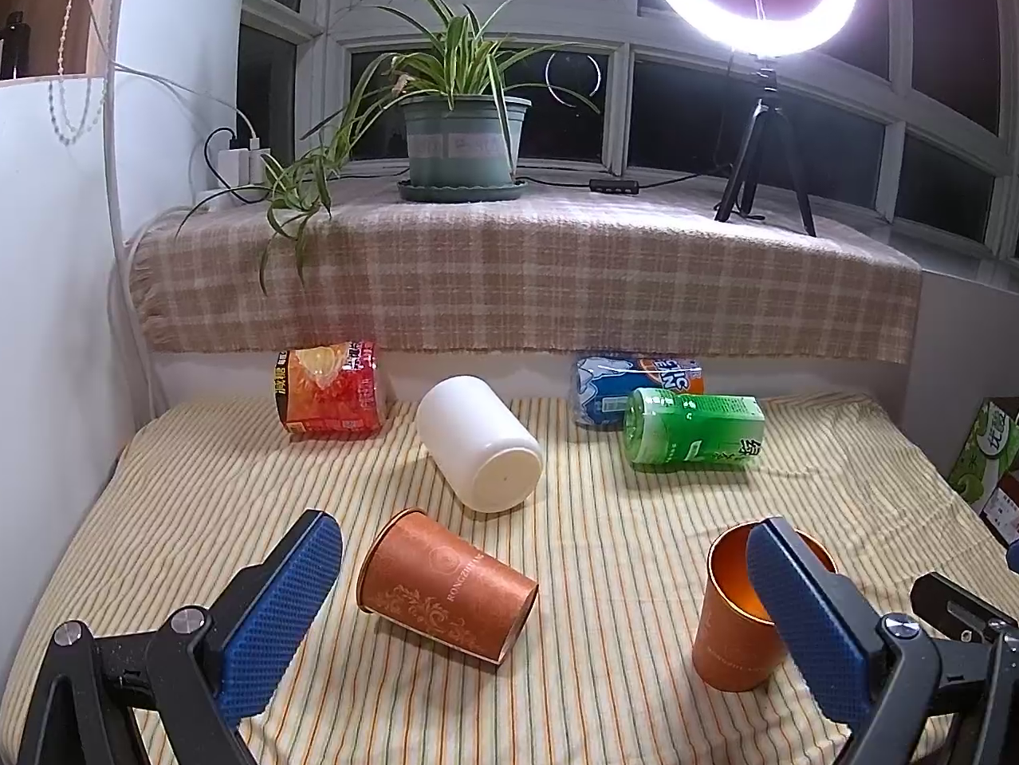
Moving straight at a fixed speed, which of the green bottle seen at (667, 427) or the orange paper cup seen at (419, 578) would take the camera fewer seconds to touch? -> The orange paper cup
In the image, which direction should the green bottle seen at (667, 427) be nudged to increase its distance from the orange paper cup seen at (419, 578), right or left? -> Right
If the orange paper cup seen at (419, 578) were perfectly sharp in this shot, would any blur on the green bottle seen at (667, 427) come from it being in front of the focus or behind the focus? -> Behind the focus
If a spotlight sweeping sideways lit the white cup seen at (481, 448) first and then the green bottle seen at (667, 427), which way was it moving, left or right? -> Right
